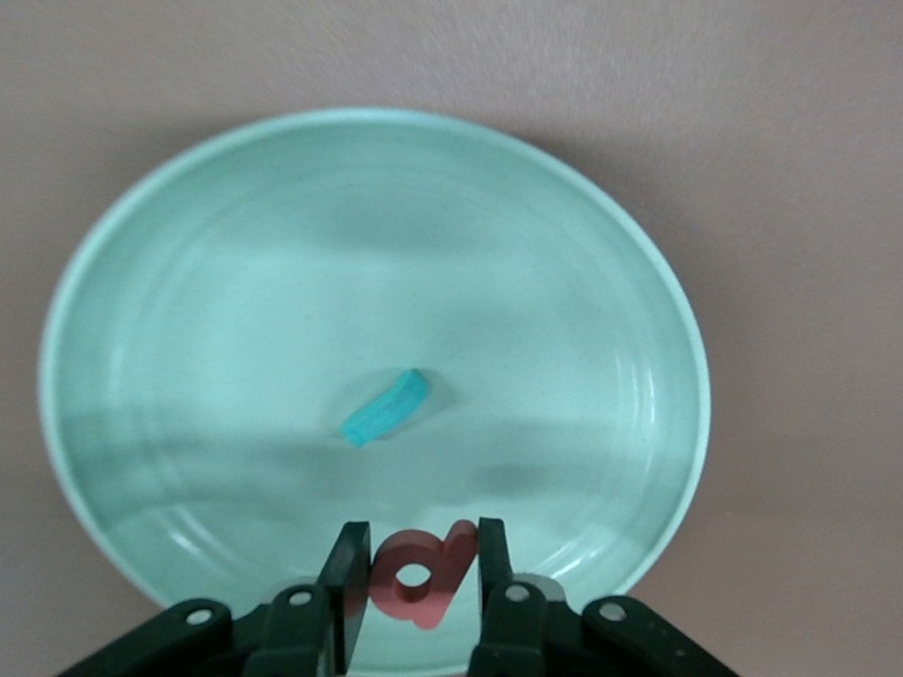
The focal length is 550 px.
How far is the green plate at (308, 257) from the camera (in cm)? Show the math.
Actual span: about 18.6 cm
Opposite edges: (41, 365), (703, 354)
Span in the image = sqrt((703 - 41)^2 + (365 - 354)^2) = 662 px
Depth = focal length * actual span / span in the image = 550 * 18.6 / 662 = 15.5 cm
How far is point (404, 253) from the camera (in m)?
0.163
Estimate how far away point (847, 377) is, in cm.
19.1
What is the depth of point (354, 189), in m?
0.153
